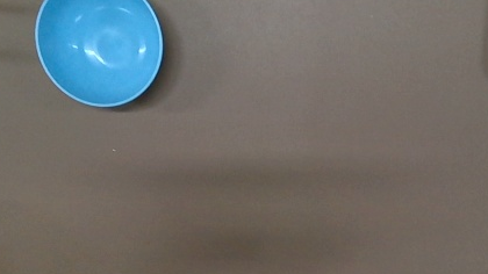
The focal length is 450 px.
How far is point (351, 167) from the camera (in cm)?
55.7
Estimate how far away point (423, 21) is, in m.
0.513
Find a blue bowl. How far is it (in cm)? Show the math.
Location: (97, 33)
Edge pixels: (35, 40), (162, 40)
Apparent size = 162 - 35 = 127 px
True size ~ 13.2 cm
Distance = focal length * true size / apparent size = 450 * 13.2 / 127 = 46.8 cm
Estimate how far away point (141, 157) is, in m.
0.556
